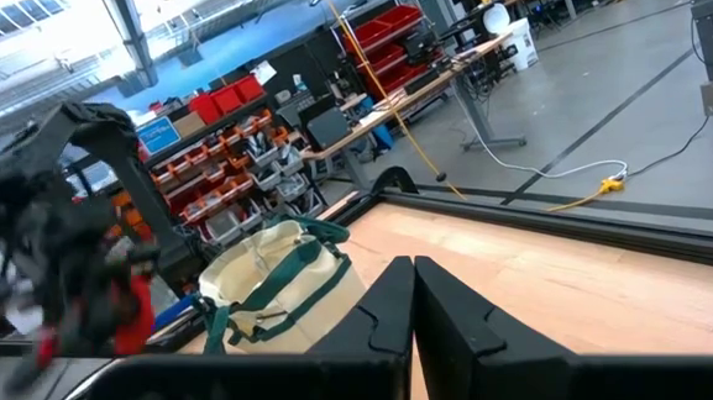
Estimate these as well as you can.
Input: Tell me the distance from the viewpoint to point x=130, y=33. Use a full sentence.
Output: Point x=130, y=33 lies at roughly 142.4 in from the camera.
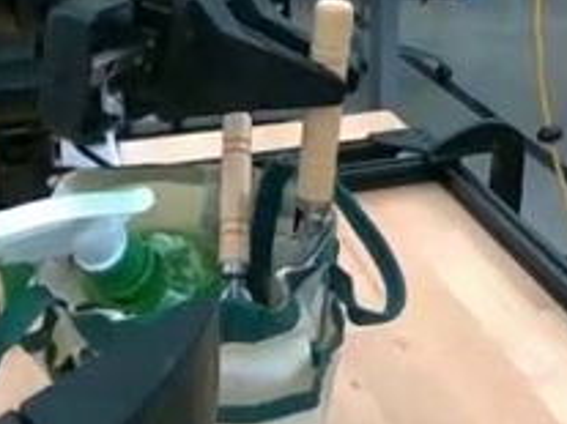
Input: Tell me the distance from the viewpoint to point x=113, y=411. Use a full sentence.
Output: Point x=113, y=411 lies at roughly 3.0 in from the camera.
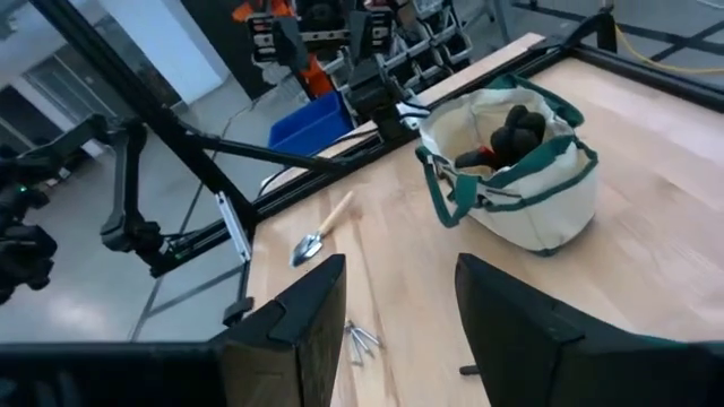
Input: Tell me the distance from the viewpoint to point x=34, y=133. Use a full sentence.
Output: Point x=34, y=133 lies at roughly 184.6 in from the camera.
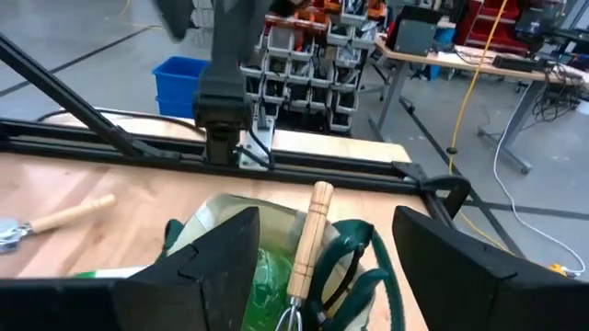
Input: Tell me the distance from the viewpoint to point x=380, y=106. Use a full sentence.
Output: Point x=380, y=106 lies at roughly 123.7 in from the camera.
